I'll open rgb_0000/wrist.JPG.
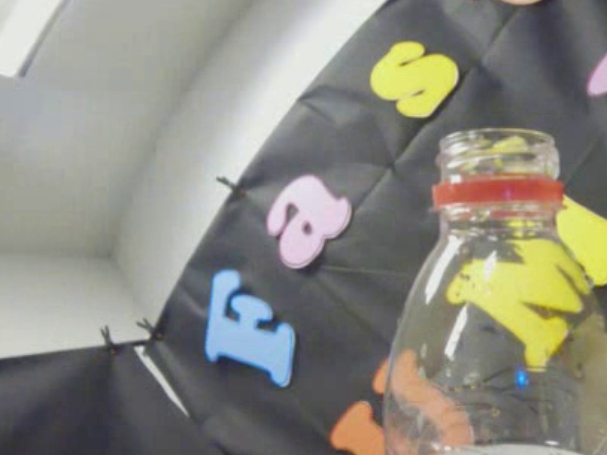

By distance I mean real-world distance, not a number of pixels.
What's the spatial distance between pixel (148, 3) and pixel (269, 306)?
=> Close to 4.0 feet.
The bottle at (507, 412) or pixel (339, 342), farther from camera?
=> Pixel (339, 342) is more distant.
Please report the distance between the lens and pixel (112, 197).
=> 6.4 feet from the camera.
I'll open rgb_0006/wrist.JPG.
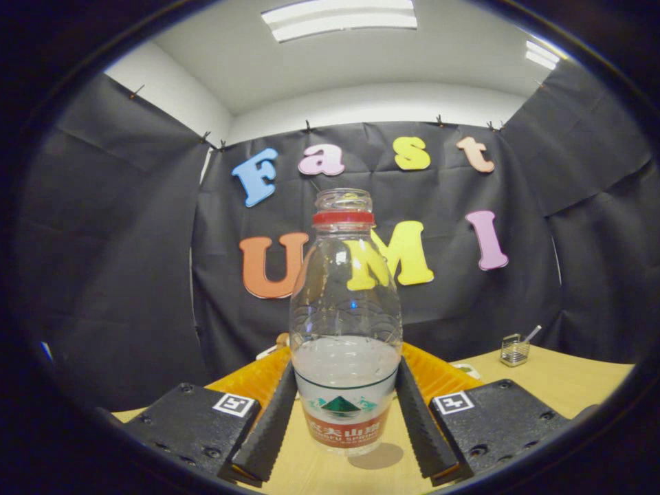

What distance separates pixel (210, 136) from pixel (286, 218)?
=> Estimated: 3.4 feet.
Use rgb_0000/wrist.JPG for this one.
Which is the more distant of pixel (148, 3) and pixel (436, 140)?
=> Looks like pixel (148, 3).
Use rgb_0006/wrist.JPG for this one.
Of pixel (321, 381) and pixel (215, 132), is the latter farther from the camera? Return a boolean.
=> True
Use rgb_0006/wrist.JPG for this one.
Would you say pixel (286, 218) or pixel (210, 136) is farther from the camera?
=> Pixel (210, 136) is further away.
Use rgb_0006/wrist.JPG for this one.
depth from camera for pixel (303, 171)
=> I'd estimate 3.5 feet.
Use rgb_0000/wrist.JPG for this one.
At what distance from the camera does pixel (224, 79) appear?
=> I'd say 5.5 feet.
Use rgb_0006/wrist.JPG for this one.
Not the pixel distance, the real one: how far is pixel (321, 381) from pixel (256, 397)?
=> 0.1 feet
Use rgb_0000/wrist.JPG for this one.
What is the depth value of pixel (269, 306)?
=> The depth is 4.2 feet.
